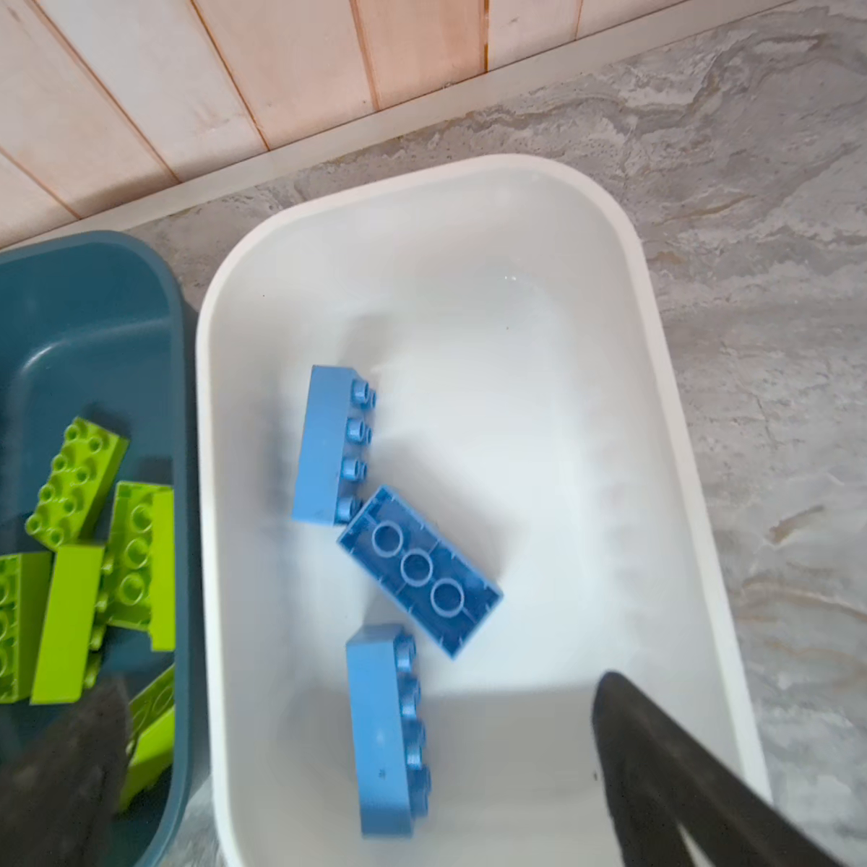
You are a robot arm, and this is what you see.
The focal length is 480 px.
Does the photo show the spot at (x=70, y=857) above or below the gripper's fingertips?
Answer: below
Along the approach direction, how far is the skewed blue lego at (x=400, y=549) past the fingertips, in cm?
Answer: approx. 9.5 centimeters
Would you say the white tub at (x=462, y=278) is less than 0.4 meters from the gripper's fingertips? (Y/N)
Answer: Y
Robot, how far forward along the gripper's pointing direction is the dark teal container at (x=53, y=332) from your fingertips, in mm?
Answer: approx. 208 millimeters
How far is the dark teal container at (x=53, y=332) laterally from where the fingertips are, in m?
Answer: 0.181 meters left
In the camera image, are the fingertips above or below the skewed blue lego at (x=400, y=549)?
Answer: below
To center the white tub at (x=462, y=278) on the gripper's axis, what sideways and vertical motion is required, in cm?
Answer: 4.5 centimeters right; 4.4 centimeters up
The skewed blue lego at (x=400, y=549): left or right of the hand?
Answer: right
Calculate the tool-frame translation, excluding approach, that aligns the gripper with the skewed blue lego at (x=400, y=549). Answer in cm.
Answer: 1.3 centimeters right; 4.3 centimeters down
